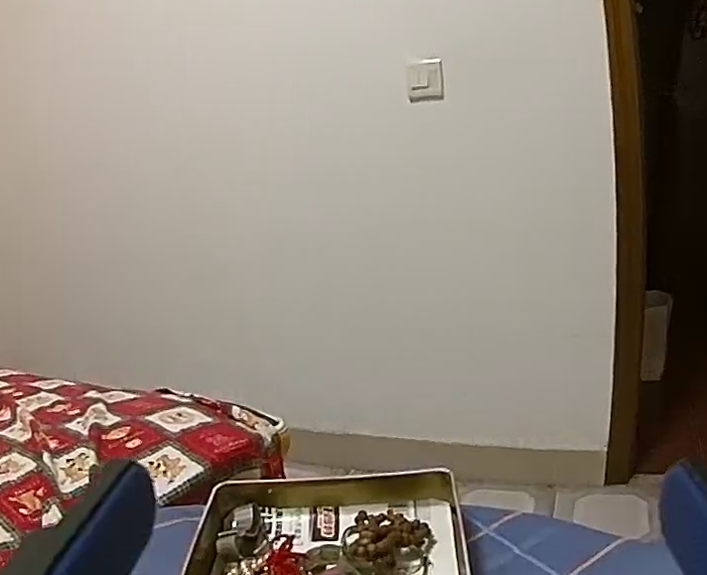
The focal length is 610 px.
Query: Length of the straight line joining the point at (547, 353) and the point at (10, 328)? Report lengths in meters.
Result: ~2.0 meters
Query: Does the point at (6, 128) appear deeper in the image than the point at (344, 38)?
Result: yes
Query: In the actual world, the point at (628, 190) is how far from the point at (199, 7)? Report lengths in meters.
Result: ~1.2 meters
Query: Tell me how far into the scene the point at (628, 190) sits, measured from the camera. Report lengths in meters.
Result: ~1.3 meters
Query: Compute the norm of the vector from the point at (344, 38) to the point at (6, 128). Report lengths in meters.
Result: ~1.3 meters
